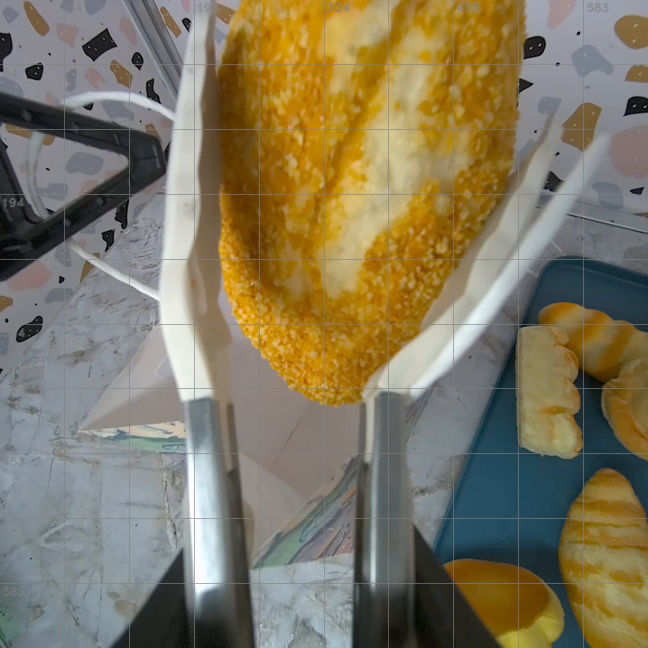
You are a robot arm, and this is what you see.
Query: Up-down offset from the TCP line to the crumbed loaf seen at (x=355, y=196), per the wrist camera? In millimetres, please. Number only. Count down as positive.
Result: -72
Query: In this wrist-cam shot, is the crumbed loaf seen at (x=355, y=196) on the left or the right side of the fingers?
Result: right
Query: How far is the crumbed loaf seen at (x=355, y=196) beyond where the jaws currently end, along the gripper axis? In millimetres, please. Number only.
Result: 34
